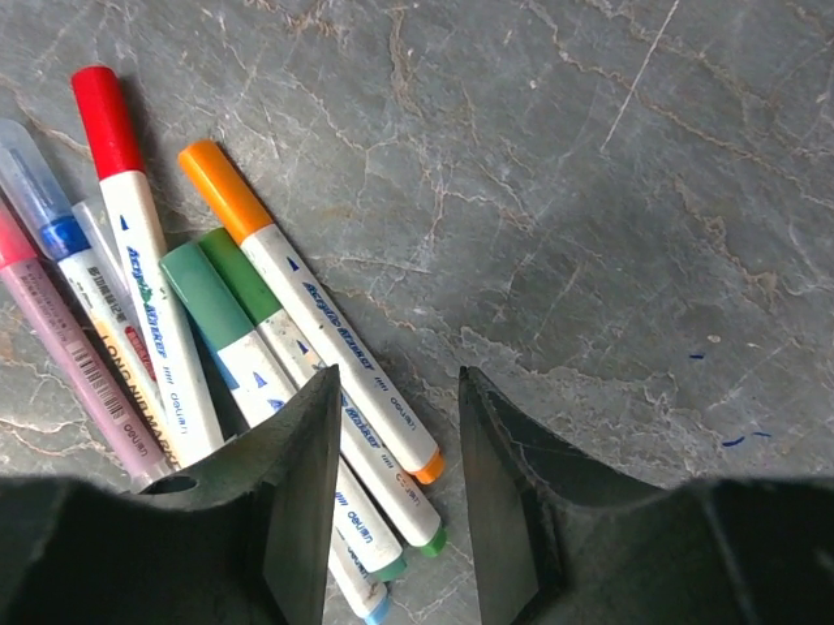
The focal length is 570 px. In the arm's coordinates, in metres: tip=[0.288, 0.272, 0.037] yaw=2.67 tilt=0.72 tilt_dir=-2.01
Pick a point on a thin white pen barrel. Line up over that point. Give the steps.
Thin white pen barrel: at (276, 261)
Spot straight below the gripper: (403, 353)
Offset right in the picture: about -0.036 m
Offset up in the picture: about 0.030 m
Picture right, in the arm's axes = (cos(yaw), sin(yaw)) = (cos(2.67), sin(2.67)) = (-0.891, 0.454)
Picture up, in the arm's axes = (-sin(yaw), cos(yaw)) = (-0.454, -0.891)
Move = offset right * picture right + offset up * picture up = -0.036 * (-0.891, 0.454) + 0.030 * (-0.454, -0.891) = (0.018, -0.043) m
New position = tip + move = (0.288, 0.272) + (0.018, -0.043) = (0.306, 0.229) m
Length of the move = sqrt(0.018^2 + (-0.043)^2) = 0.047 m
Already lined up (within 0.02 m)? 0.047 >= 0.02, so no
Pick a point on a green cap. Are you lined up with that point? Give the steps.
Green cap: at (257, 300)
Spot straight below the gripper: (403, 353)
Offset right in the picture: about -0.043 m
Offset up in the picture: about 0.018 m
Picture right, in the arm's axes = (cos(yaw), sin(yaw)) = (cos(2.67), sin(2.67)) = (-0.891, 0.454)
Picture up, in the arm's axes = (-sin(yaw), cos(yaw)) = (-0.454, -0.891)
Move = offset right * picture right + offset up * picture up = -0.043 * (-0.891, 0.454) + 0.018 * (-0.454, -0.891) = (0.030, -0.036) m
New position = tip + move = (0.288, 0.272) + (0.030, -0.036) = (0.318, 0.236) m
Length of the move = sqrt(0.030^2 + (-0.036)^2) = 0.047 m
Lined up (within 0.02 m)? 0.047 >= 0.02, so no
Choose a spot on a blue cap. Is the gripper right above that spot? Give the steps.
Blue cap: at (12, 155)
Spot straight below the gripper: (403, 353)
Offset right in the picture: about -0.115 m
Offset up in the picture: about 0.059 m
Picture right, in the arm's axes = (cos(yaw), sin(yaw)) = (cos(2.67), sin(2.67)) = (-0.891, 0.454)
Picture up, in the arm's axes = (-sin(yaw), cos(yaw)) = (-0.454, -0.891)
Move = offset right * picture right + offset up * picture up = -0.115 * (-0.891, 0.454) + 0.059 * (-0.454, -0.891) = (0.076, -0.105) m
New position = tip + move = (0.288, 0.272) + (0.076, -0.105) = (0.364, 0.167) m
Length of the move = sqrt(0.076^2 + (-0.105)^2) = 0.130 m
Lined up (within 0.02 m)? 0.130 >= 0.02, so no
